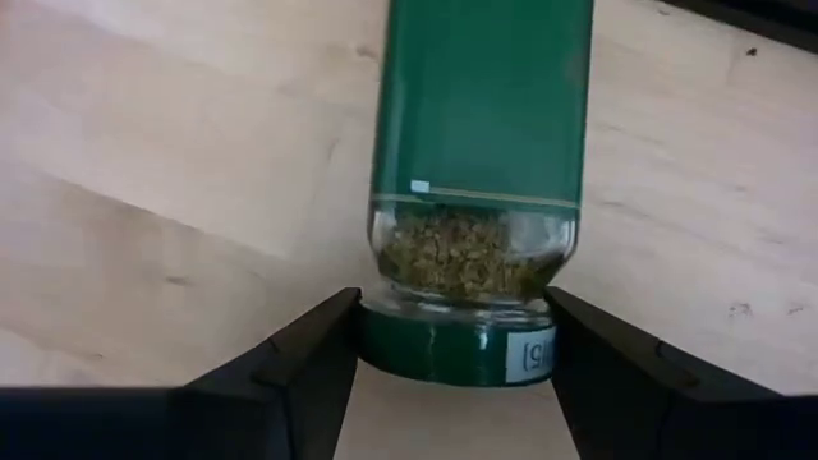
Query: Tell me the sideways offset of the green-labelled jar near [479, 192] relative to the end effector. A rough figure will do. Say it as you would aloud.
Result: right four millimetres
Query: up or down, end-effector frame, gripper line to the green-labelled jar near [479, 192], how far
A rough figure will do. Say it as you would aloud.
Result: up thirty-three millimetres
